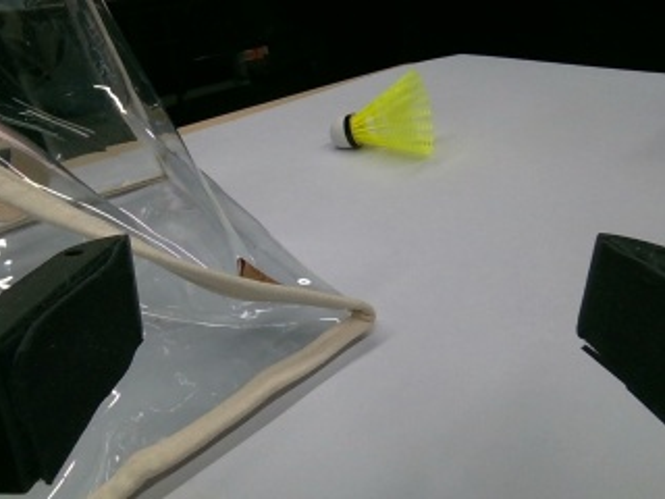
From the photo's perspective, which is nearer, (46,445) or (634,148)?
(46,445)

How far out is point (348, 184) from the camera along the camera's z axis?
0.33 metres

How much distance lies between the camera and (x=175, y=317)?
0.21 metres

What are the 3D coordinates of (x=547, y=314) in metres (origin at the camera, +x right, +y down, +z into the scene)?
(0.095, 0.029, 0.199)

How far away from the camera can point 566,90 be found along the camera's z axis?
485mm

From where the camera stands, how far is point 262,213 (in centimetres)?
29.6

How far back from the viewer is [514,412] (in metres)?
0.16

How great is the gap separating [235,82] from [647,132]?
138.4cm

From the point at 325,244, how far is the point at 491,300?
9.6 centimetres

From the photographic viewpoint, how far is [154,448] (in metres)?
0.15

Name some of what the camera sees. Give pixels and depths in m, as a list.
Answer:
- shuttlecock (389,117): 0.346 m

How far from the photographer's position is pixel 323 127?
0.43 metres

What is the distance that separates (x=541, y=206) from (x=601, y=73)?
368 millimetres

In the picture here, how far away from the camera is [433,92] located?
1.677 feet

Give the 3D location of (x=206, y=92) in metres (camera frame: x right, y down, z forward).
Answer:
(-0.405, -0.506, 1.449)

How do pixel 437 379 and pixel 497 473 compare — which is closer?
pixel 497 473

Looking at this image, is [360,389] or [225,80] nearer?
[360,389]

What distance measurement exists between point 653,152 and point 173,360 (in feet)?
1.17
